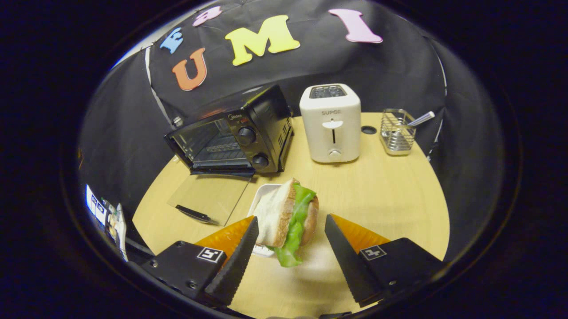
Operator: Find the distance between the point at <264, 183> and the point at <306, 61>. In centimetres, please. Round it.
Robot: roughly 58 cm
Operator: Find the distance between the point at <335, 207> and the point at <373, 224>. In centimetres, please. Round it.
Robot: roughly 9 cm
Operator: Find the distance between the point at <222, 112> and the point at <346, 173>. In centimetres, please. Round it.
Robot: roughly 31 cm
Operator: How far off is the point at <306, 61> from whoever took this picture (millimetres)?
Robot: roughly 461 mm
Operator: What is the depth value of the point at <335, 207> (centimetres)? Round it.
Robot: roughly 26 cm
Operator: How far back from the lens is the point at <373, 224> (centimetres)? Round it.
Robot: roughly 20 cm
